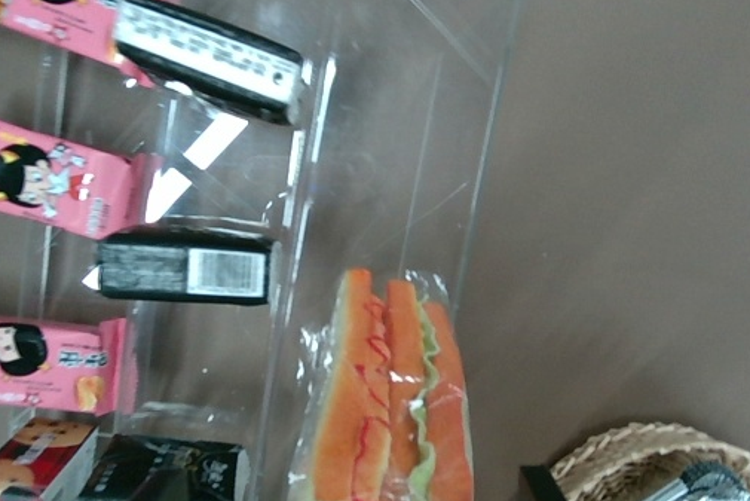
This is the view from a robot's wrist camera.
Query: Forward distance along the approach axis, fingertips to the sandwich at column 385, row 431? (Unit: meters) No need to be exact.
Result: 0.02m
